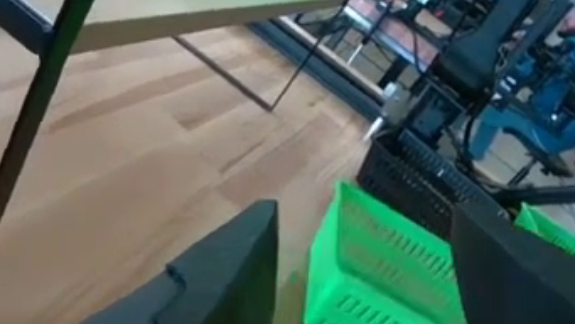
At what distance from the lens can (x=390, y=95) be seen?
33.59 inches

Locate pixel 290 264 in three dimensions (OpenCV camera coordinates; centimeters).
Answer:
(0.3, 7.3, 40.0)

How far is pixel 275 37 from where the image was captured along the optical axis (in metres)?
0.79

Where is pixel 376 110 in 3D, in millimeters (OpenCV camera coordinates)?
(127, -73, 764)

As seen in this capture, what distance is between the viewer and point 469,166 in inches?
29.17

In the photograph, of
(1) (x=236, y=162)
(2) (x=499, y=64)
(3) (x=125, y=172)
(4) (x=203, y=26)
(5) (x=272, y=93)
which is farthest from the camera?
(2) (x=499, y=64)

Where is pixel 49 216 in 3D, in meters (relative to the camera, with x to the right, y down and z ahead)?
(-0.130, 0.030, 0.312)

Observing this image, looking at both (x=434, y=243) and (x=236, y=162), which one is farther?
(x=236, y=162)

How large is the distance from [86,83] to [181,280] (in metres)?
0.40

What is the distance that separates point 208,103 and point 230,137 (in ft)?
0.16

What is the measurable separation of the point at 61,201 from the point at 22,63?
0.14 metres

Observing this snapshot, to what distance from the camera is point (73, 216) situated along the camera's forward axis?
1.053 feet

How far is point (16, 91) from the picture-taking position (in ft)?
1.24

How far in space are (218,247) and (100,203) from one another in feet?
0.91

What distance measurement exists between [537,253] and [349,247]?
34.6 centimetres

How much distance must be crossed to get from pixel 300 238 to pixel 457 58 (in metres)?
0.40

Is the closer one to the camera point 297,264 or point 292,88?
point 297,264

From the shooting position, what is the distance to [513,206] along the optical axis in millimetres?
718

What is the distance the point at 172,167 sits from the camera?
1.348ft

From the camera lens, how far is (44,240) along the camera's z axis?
0.30m

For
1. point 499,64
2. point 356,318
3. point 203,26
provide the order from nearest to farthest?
point 203,26
point 356,318
point 499,64

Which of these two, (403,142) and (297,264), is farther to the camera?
(403,142)

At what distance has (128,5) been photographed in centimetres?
20.5
